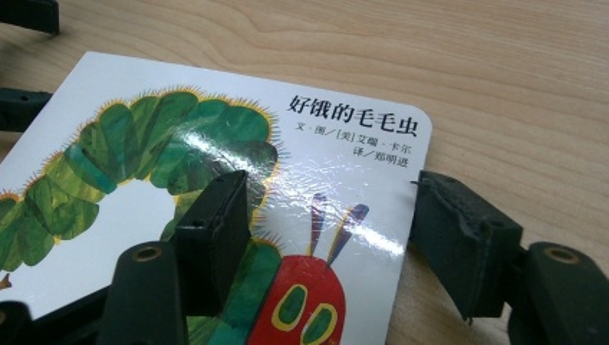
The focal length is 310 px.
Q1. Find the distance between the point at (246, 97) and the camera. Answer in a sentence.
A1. In camera coordinates, the point at (246, 97) has a depth of 14.2cm.

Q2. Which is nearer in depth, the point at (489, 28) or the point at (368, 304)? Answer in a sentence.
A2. Between the point at (489, 28) and the point at (368, 304), the one that comes first in depth is the point at (368, 304).

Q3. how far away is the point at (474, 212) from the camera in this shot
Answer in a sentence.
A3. The point at (474, 212) appears at a camera distance of 7.0cm.

